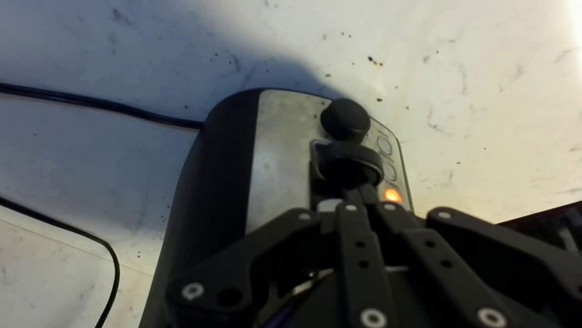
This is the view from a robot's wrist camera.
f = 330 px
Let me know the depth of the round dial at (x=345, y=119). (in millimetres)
186 millimetres
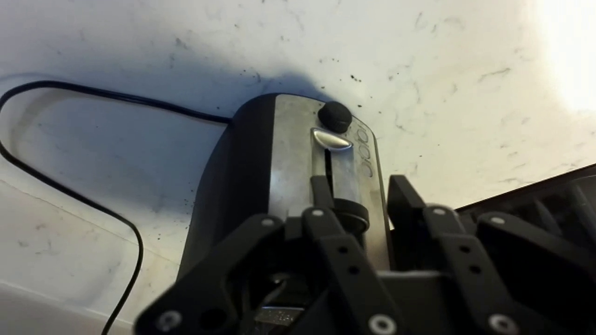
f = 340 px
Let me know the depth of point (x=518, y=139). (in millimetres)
360 millimetres
